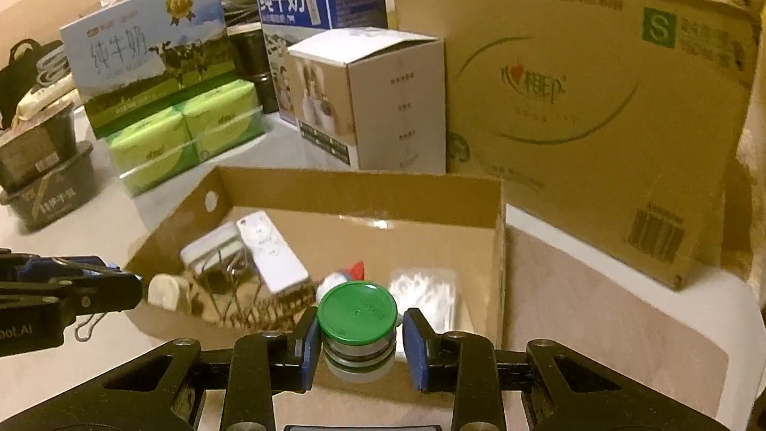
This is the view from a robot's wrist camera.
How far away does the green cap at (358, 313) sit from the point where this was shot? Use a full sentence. The green cap at (358, 313) is at a depth of 0.132 m.
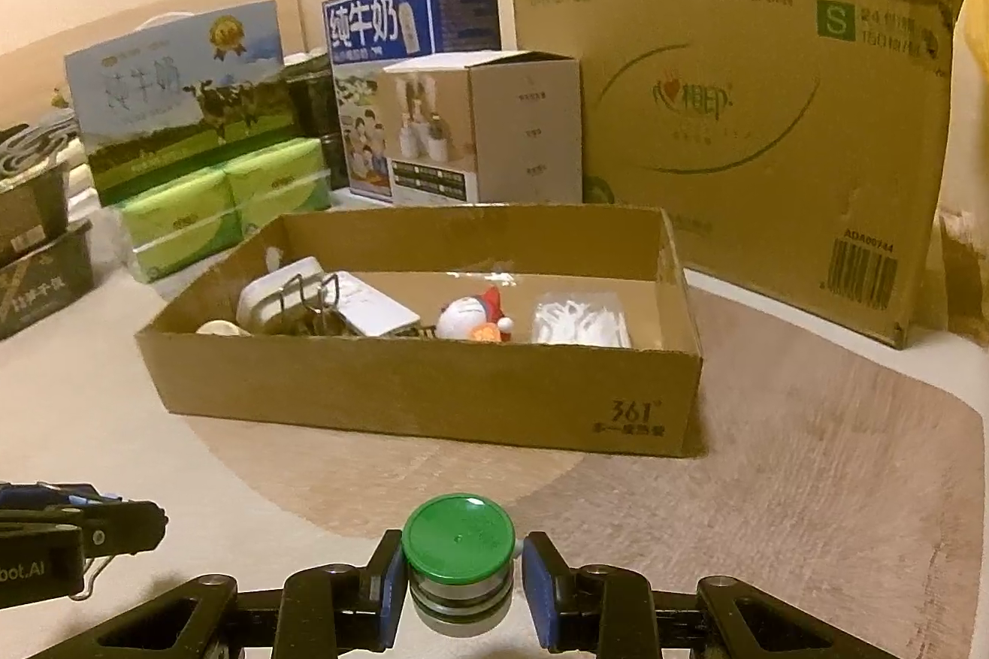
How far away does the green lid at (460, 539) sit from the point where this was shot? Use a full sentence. The green lid at (460, 539) is at a depth of 0.132 m.
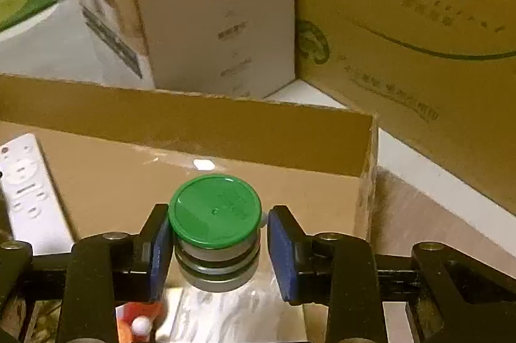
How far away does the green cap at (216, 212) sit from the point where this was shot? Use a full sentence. The green cap at (216, 212) is at a depth of 0.132 m.
